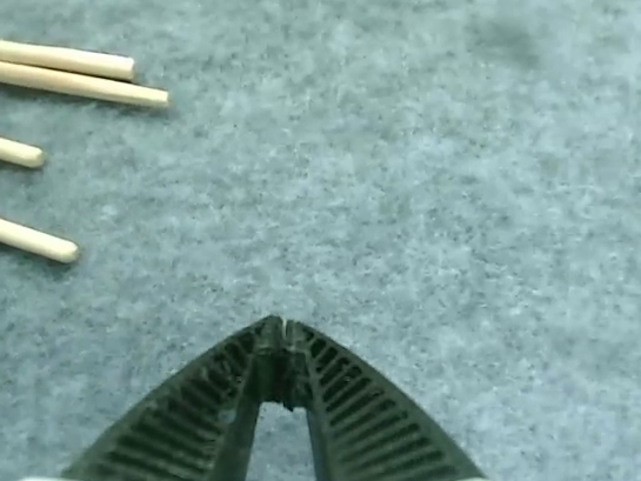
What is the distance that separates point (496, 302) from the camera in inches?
5.75

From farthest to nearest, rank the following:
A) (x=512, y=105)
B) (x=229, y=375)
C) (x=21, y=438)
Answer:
(x=512, y=105) → (x=21, y=438) → (x=229, y=375)

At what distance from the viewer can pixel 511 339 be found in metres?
0.144

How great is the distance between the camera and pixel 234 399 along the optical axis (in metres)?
0.099

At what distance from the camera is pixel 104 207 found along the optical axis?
14.3 centimetres

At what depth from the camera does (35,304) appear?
0.449 feet

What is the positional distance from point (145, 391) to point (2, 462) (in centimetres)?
3.7

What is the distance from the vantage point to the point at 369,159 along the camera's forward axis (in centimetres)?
15.1

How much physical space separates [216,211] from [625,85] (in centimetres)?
12.8

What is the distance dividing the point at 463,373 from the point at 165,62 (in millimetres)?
120

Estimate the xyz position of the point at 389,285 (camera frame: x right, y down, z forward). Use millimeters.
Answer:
(19, 12, 145)

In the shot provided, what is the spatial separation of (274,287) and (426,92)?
0.073 metres

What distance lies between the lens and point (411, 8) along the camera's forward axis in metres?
0.162

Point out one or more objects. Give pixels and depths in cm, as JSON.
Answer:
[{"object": "carpet", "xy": [455, 127], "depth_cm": 15.5}]

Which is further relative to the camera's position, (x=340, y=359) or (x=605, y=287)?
(x=605, y=287)

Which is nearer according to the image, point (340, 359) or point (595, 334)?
point (340, 359)

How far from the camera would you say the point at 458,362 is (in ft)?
0.467

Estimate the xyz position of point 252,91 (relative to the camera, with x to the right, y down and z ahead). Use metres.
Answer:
(-0.020, -0.043, 0.152)
